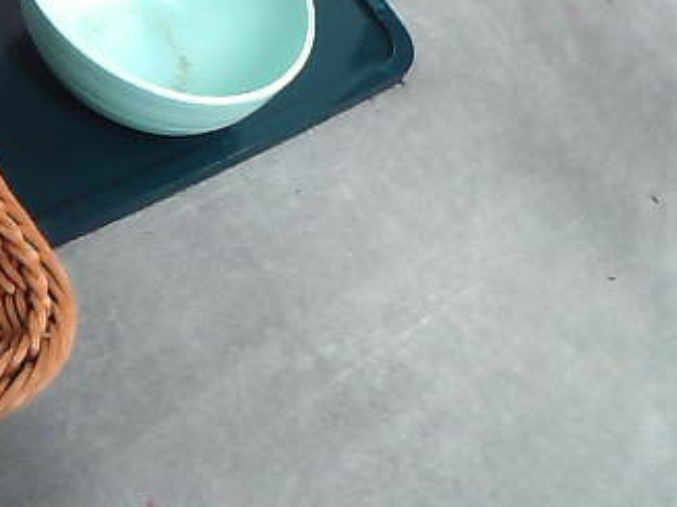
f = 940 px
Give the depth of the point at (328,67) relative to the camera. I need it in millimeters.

474

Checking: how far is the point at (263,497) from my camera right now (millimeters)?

354

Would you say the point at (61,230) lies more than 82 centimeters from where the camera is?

no

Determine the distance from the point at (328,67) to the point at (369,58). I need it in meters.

0.026

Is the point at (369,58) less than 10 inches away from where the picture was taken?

no

